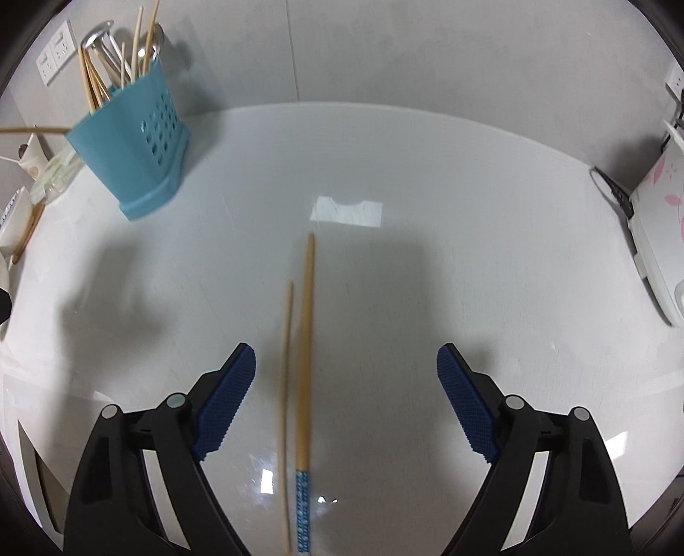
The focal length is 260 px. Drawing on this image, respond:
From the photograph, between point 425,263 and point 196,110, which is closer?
point 425,263

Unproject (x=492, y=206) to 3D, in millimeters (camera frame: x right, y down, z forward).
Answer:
(133, -66, 210)

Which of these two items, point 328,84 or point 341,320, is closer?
point 341,320

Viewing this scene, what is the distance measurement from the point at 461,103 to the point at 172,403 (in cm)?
37.7

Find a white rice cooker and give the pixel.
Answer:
[658,214]

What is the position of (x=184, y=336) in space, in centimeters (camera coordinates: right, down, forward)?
(-11.8, 4.2, 16.1)

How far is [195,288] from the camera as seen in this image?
0.583 ft

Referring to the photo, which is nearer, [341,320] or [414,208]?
[341,320]

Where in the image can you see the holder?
(137,141)

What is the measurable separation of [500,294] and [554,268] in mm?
74

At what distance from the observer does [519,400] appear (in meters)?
0.068

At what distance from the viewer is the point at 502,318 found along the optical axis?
0.543ft

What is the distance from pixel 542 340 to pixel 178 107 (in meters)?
0.527

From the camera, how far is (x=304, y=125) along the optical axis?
264 millimetres

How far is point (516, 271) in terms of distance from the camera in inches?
7.17

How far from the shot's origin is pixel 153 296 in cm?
17.5

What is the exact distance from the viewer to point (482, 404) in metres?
0.070

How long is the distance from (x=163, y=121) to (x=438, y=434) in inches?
14.69

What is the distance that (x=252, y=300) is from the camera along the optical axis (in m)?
0.174
